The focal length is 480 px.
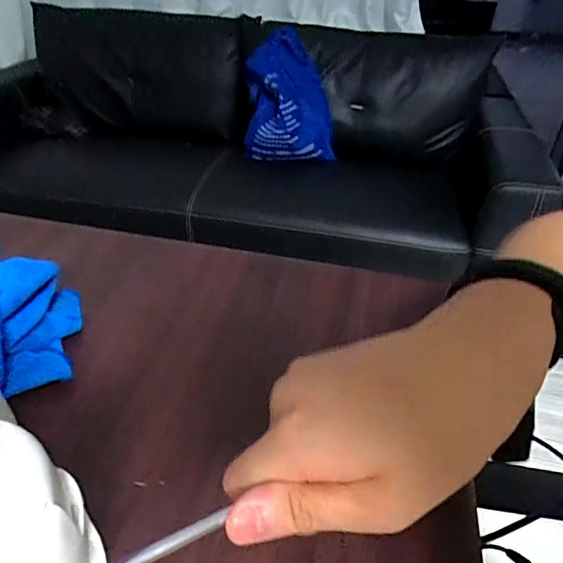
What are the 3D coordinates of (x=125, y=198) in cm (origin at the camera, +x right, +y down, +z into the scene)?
(-44.4, -23.7, 137.0)

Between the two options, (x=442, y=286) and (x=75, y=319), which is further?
(x=442, y=286)

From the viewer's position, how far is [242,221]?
134.9cm

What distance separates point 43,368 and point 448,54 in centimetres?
171.1

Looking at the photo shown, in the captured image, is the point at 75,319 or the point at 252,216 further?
the point at 252,216

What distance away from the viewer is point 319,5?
4.779 feet

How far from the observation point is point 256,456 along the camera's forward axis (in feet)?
0.58

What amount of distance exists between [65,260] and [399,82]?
143.4cm

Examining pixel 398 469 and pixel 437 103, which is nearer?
pixel 398 469

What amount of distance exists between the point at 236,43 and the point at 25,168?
715 mm

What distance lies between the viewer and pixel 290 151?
58.83 inches

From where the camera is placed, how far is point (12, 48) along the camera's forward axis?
6.109 feet

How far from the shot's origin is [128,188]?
1.34 meters

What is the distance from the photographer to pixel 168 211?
1378 millimetres

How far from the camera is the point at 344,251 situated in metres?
1.37

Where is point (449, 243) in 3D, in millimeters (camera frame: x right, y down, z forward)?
(456, -103, 1312)

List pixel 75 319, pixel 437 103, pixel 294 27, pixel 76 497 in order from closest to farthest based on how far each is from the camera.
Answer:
pixel 76 497
pixel 75 319
pixel 294 27
pixel 437 103

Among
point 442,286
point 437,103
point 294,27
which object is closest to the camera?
point 442,286

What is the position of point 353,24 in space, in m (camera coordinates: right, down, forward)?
(0.223, -0.792, 1.486)

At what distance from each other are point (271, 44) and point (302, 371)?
4.514 feet

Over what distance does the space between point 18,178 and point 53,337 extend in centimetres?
122.8

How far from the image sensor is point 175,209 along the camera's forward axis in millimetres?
1369

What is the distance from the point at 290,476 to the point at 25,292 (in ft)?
1.05
